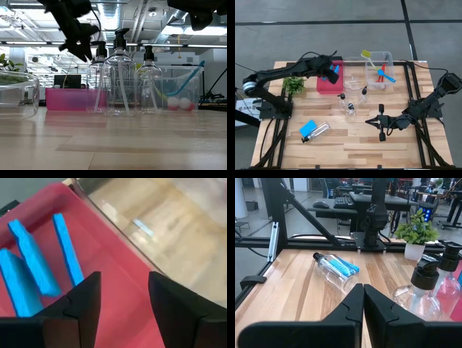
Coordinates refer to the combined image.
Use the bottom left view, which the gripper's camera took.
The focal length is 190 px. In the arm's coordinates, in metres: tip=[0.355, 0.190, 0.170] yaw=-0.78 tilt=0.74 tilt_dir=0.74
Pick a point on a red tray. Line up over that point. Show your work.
Red tray: at (114, 288)
Where the gripper would land: (112, 307)
Error right in the image ≈ 0.003 m
Error up in the image ≈ 0.028 m
Image right, in the arm's axes = (cos(yaw), sin(yaw)) = (cos(-0.78), sin(-0.78)) = (0.711, -0.703)
Image up, in the arm's axes = (-sin(yaw), cos(yaw)) = (0.703, 0.711)
Move = error right × image right + error up × image up = 0.003 × (0.711, -0.703) + 0.028 × (0.703, 0.711) = (0.022, 0.018) m
New position = tip + move = (0.355, 0.190) + (0.022, 0.018) = (0.377, 0.208) m
Length of the move = √(0.022² + 0.018²) = 0.028 m
Already lined up (within 0.02 m)? 0.028 ≥ 0.02, so no
